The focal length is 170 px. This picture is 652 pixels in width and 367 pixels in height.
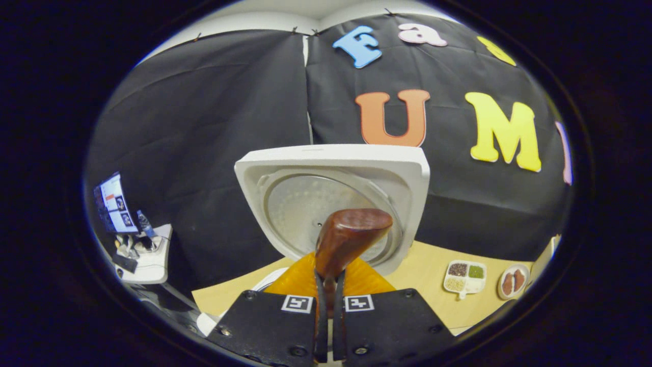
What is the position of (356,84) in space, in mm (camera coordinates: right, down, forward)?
(130, -520, 593)

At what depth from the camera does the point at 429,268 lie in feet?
1.28

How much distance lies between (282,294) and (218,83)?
1.20 m

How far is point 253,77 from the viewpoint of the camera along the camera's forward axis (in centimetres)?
67.5

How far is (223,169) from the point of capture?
0.87 meters

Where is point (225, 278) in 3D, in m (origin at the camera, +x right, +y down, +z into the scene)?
(-0.784, 0.795, 0.869)

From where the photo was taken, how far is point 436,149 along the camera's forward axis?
0.50 m

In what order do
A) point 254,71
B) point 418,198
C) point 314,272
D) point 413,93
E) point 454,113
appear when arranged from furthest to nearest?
point 254,71
point 413,93
point 454,113
point 418,198
point 314,272

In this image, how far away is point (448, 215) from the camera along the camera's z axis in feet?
1.66

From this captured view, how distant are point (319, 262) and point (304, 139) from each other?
827mm

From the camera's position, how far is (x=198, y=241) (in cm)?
75.2

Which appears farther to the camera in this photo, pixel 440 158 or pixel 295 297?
pixel 440 158

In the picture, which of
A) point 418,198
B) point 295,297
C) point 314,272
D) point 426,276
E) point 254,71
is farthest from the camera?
point 254,71

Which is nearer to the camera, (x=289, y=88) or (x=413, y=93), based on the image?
(x=413, y=93)

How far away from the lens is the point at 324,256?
0.09 m

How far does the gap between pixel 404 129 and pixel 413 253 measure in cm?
53.4

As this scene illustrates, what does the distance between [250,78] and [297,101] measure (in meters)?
0.40

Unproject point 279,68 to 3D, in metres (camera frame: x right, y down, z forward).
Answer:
(-0.263, -0.736, 0.634)

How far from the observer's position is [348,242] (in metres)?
0.07

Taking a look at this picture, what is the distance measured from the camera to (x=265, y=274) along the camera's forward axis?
18.95 inches

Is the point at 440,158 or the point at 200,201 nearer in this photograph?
the point at 440,158

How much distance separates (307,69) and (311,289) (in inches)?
37.95

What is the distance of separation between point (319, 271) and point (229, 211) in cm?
106.0
